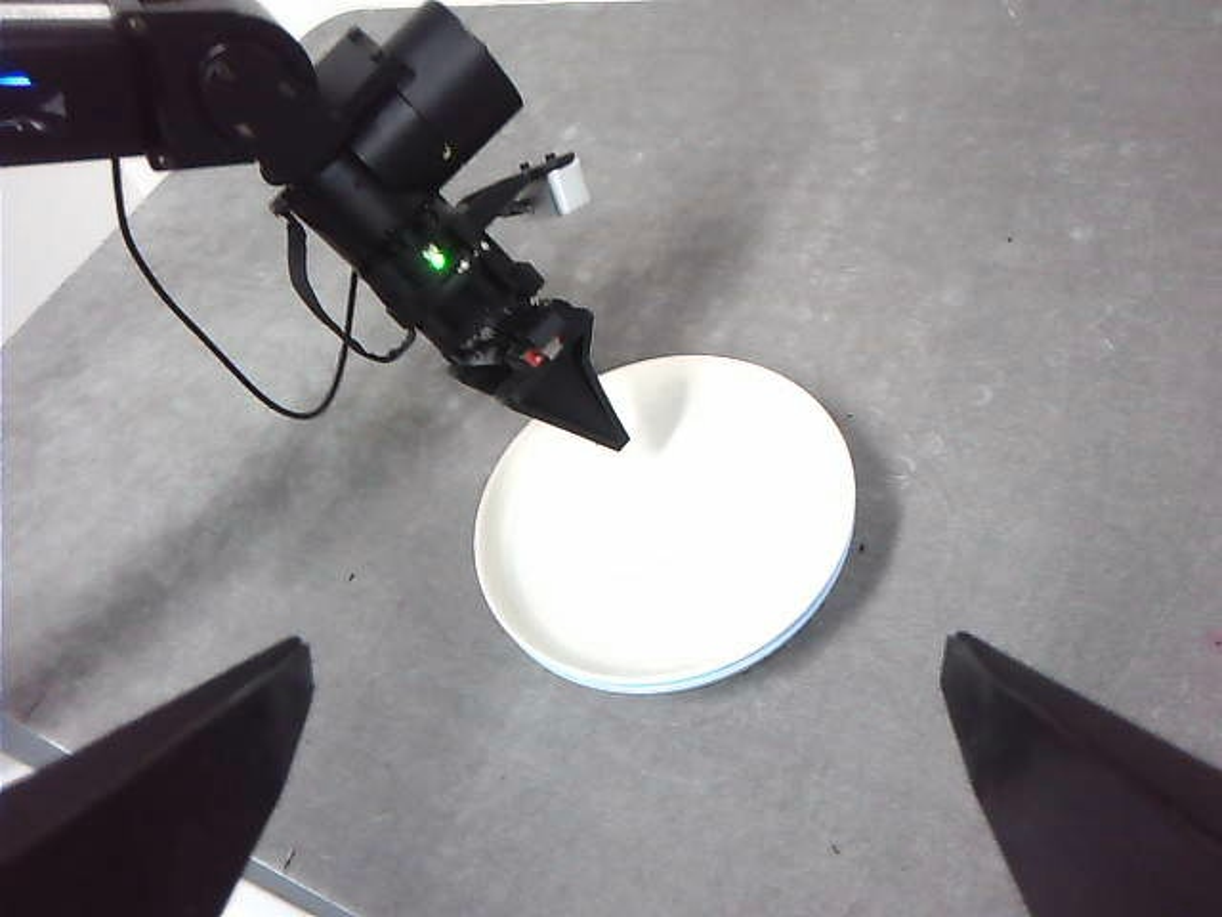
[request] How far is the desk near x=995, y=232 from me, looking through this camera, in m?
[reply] Approx. 0.554 metres
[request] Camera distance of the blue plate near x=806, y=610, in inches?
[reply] Approx. 16.1 inches
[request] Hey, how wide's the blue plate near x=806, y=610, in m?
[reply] Approx. 0.201 metres
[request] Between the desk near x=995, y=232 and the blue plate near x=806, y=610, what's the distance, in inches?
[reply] Approx. 11.9 inches
